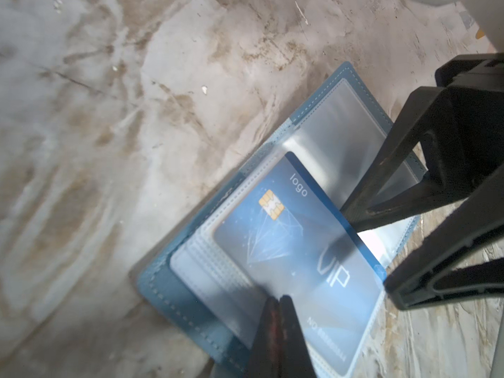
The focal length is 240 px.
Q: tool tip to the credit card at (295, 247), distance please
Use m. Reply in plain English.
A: The Euclidean distance from the gripper fingertips to the credit card at (295, 247) is 0.023 meters.
